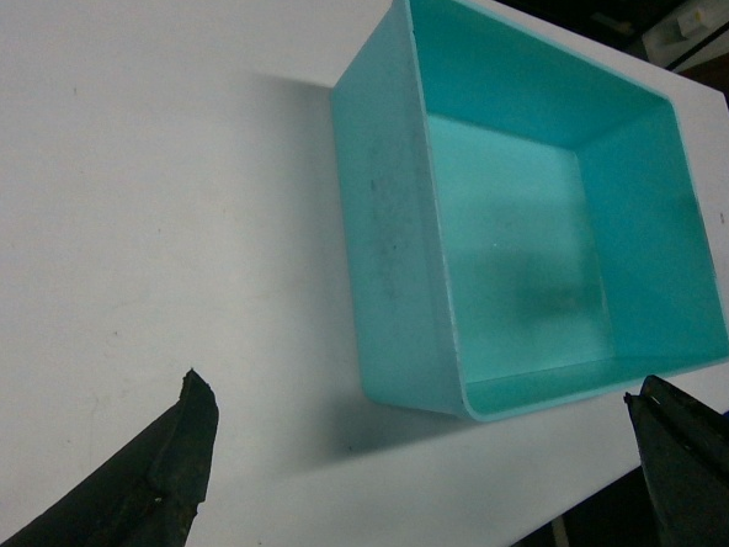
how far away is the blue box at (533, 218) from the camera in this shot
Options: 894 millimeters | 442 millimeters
442 millimeters
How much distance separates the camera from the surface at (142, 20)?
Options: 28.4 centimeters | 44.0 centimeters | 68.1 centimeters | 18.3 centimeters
28.4 centimeters
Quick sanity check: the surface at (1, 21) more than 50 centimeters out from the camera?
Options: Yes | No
No
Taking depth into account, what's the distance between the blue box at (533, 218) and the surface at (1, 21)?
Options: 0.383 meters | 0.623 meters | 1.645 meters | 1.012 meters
0.383 meters
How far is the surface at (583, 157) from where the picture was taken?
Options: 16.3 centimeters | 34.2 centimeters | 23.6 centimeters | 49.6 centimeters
49.6 centimeters
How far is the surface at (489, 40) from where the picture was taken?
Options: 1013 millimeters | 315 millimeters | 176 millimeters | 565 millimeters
315 millimeters
